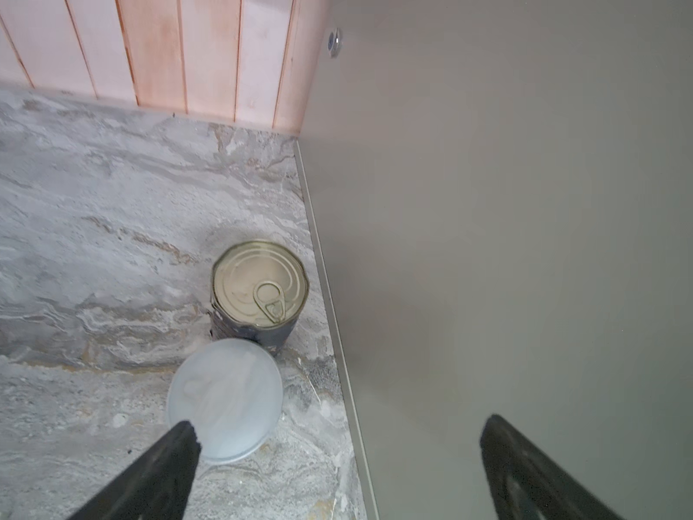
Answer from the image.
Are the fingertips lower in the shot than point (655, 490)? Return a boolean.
false
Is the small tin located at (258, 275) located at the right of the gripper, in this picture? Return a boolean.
false
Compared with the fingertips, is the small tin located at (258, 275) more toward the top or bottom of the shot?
top
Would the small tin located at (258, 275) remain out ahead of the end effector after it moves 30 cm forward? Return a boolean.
false
